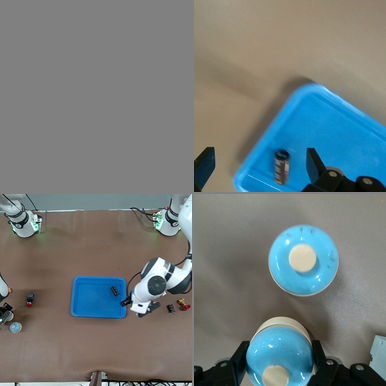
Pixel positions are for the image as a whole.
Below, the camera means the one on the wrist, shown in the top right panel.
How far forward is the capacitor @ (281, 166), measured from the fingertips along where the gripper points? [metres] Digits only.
0.118
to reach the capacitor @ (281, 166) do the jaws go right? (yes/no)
Yes.
